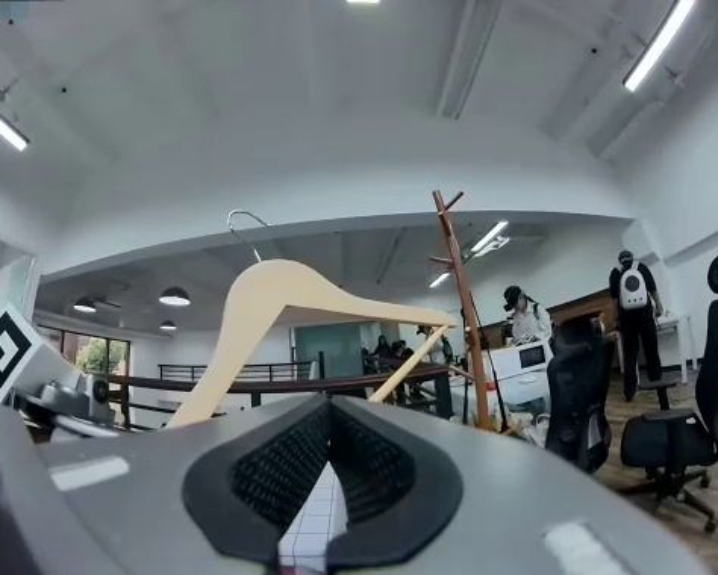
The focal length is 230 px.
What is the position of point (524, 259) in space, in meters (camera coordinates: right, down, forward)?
(3.587, -0.588, 4.425)

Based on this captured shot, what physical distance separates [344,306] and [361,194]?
1.728 metres

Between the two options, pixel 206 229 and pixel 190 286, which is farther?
pixel 190 286

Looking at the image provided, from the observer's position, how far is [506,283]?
501.3cm

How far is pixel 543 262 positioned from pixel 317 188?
4.556m

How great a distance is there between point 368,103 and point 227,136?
5.013 ft

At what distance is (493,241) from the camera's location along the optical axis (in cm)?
399.4

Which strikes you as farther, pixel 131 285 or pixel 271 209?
pixel 131 285

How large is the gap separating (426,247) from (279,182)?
422.5cm

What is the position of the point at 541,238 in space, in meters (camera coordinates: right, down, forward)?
(3.633, -0.951, 3.912)

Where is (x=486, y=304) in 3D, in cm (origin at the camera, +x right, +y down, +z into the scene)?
(341.8, 46.3, 577.1)

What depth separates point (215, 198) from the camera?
1.659 m

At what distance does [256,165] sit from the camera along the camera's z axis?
1.777m

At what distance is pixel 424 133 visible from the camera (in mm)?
2027

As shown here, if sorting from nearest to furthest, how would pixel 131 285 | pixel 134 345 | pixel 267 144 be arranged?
pixel 267 144, pixel 131 285, pixel 134 345

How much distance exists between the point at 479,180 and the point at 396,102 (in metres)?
1.232

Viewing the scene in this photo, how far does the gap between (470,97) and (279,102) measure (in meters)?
2.029

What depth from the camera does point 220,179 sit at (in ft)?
5.639

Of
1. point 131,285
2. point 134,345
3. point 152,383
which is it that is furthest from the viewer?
point 134,345

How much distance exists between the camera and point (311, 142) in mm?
1883

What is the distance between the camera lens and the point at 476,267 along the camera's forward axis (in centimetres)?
605.2

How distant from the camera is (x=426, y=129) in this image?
80.54 inches

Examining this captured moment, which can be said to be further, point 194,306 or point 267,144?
point 194,306
